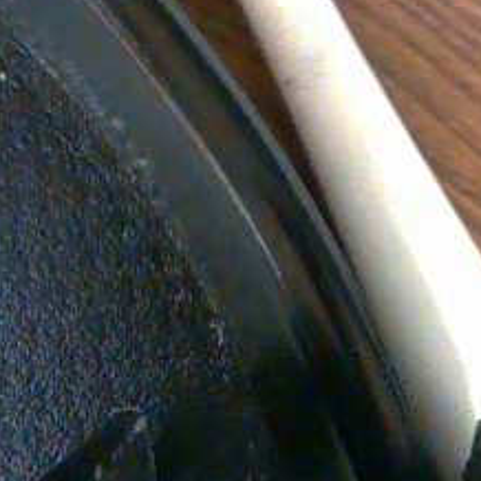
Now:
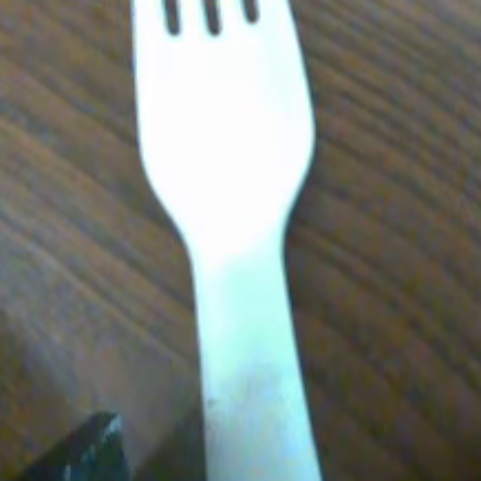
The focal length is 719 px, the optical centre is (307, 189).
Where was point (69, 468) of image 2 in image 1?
on the gripper
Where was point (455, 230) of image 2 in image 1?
[389, 36]
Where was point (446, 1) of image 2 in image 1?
out of view
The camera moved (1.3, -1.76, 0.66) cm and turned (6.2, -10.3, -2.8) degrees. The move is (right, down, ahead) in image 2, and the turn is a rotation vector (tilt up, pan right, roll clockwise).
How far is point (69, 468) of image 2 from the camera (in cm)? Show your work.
Match in image 1: it moves with the camera, so can't triangulate
Estimated depth: about 7.5 cm
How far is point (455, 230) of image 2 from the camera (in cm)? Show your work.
Match in image 1: (389, 36)
Lens distortion: small
With the camera's turn undone = (389, 36) rotated by (-6.2, 10.3, 2.8) degrees = (527, 119)
Shift in y = 119 - 230 = -111 px
Pixels from centre = 119 - 189 = -70 px
Depth = (focal length * move down - pixels from centre * move ahead) / shift = (719 * (-1.76) - (-70) * 0.66) / (-111) = (-1265.44 - (-46.2)) / (-111) = -1219.24 / (-111) = 11.0 cm
